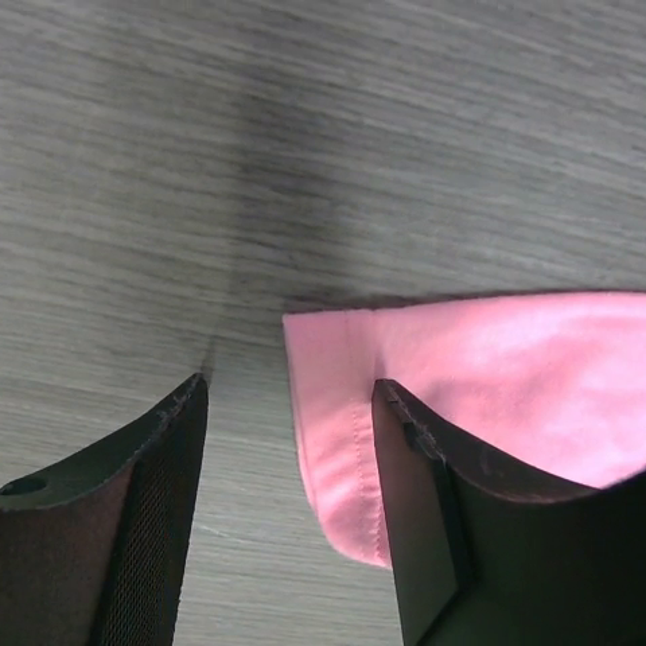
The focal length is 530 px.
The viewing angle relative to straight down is 27 degrees.
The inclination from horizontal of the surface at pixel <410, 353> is 2 degrees.
